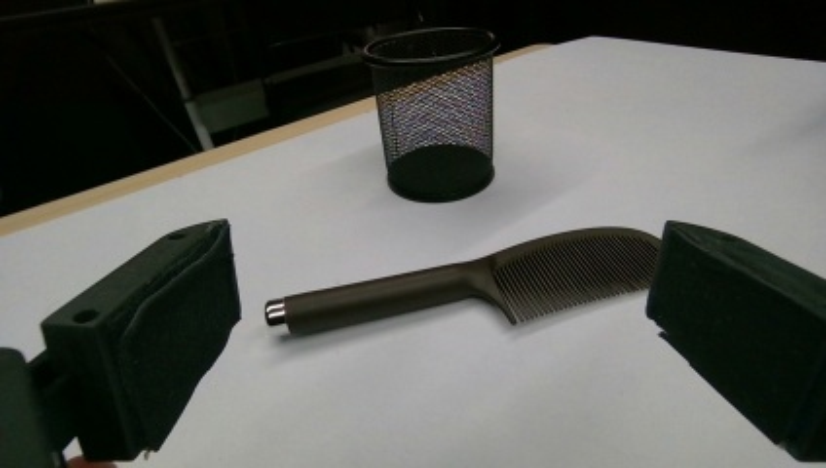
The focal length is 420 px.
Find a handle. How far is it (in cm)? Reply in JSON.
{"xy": [351, 305], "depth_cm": 20.9}
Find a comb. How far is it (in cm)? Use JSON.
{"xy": [571, 268], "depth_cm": 22.5}
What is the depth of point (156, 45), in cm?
147.3
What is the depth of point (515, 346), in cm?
19.6
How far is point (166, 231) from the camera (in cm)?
31.1
